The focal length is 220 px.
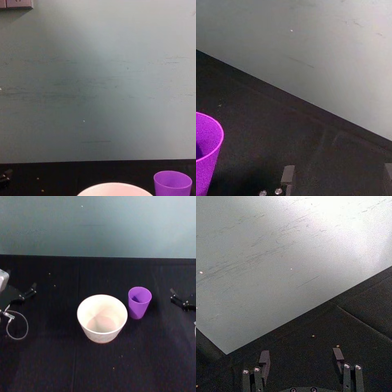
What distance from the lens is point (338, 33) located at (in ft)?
2.132

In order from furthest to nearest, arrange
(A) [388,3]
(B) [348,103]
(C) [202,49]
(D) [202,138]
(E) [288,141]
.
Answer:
1. (C) [202,49]
2. (B) [348,103]
3. (A) [388,3]
4. (E) [288,141]
5. (D) [202,138]

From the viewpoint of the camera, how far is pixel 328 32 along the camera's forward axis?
0.661 meters

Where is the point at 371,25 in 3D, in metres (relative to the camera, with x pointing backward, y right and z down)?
(-0.600, 0.219, -0.207)

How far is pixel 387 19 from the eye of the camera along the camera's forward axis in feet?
1.884

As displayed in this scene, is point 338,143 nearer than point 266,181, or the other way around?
point 266,181

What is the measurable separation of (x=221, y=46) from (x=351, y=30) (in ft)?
1.628

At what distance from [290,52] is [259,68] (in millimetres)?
148

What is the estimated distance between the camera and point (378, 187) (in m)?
0.300

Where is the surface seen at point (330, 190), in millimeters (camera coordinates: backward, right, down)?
(-281, 47, 118)

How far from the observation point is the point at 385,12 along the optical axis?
571 millimetres

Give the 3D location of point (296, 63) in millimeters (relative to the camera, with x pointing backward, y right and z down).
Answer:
(-752, 10, -117)

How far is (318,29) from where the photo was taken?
672 millimetres

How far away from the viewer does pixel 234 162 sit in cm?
29.0

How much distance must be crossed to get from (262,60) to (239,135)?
0.517m

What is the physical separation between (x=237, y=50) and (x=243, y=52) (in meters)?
0.029

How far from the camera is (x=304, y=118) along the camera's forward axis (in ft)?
1.289

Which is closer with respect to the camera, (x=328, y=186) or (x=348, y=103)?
(x=328, y=186)

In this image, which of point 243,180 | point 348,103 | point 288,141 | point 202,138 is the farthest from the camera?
point 348,103

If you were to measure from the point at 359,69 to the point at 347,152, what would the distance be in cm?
38.5

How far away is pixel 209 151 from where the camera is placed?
22.8 centimetres

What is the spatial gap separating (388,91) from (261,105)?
433mm

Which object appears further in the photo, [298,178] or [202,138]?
[298,178]
